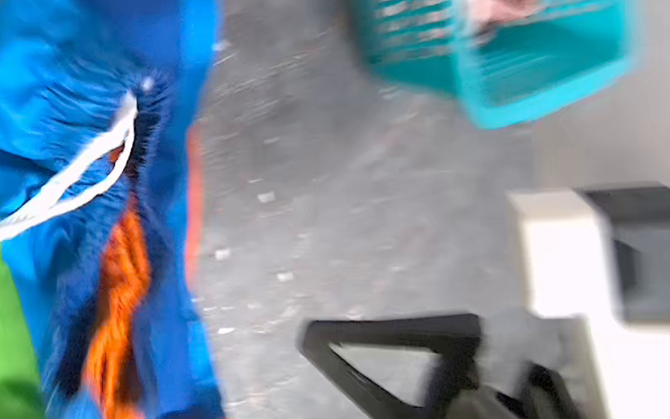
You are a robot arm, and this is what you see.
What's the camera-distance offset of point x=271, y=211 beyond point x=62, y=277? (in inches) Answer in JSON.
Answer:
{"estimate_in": 6.4}
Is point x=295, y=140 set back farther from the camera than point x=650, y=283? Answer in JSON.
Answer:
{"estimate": true}
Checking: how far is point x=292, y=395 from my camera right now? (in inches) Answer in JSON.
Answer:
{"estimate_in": 16.9}
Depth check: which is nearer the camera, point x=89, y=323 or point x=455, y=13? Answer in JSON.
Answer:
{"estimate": "point x=89, y=323"}
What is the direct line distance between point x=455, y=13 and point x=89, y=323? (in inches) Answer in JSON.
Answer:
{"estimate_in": 11.1}
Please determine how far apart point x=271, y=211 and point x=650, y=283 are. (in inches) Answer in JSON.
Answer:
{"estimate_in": 9.8}
